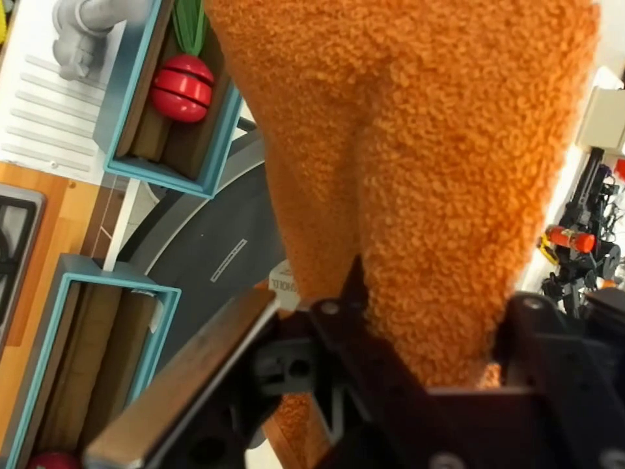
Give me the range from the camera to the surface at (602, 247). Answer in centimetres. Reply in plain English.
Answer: Looking through the camera, the surface at (602, 247) is about 119.1 centimetres away.
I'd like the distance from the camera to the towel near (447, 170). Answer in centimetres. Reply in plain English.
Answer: From where the picture was taken, the towel near (447, 170) is about 11.4 centimetres away.
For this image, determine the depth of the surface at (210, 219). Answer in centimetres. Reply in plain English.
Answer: The picture puts the surface at (210, 219) at a depth of 69.0 centimetres.
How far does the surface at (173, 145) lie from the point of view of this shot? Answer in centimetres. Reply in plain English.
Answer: The surface at (173, 145) sits 47.1 centimetres from the camera.
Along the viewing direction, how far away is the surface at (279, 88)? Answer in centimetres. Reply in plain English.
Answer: The distance from the camera to the surface at (279, 88) is 13.2 centimetres.
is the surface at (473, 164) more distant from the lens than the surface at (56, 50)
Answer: No.
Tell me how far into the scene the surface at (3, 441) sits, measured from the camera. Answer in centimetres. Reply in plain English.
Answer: The picture puts the surface at (3, 441) at a depth of 50.4 centimetres.
